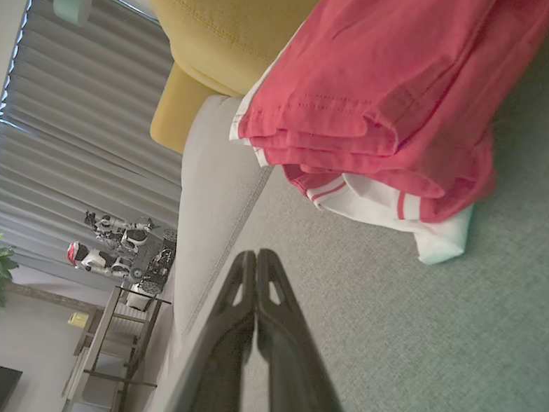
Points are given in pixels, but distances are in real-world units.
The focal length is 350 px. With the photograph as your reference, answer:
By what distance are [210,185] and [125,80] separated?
3163mm

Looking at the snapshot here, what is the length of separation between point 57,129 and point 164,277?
1874 millimetres

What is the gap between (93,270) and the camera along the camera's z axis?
3.64 meters

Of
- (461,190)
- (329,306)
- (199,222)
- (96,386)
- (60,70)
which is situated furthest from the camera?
(60,70)

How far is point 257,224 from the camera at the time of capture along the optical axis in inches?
15.81

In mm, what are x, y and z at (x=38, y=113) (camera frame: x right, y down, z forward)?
(-2371, -931, 3379)

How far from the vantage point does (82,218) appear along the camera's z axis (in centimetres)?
375.7

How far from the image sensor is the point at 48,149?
11.450 feet

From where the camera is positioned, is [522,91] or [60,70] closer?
[522,91]

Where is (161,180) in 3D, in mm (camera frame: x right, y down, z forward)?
(-1273, -285, 3843)

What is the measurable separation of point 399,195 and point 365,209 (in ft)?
0.11

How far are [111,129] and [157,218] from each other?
1068 mm

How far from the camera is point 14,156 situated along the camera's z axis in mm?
3438

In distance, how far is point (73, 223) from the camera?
12.314 feet

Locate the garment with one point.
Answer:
[400, 87]

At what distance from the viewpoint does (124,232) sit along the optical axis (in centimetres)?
348.1

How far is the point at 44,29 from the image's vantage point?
10.461ft

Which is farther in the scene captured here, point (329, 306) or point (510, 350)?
point (329, 306)
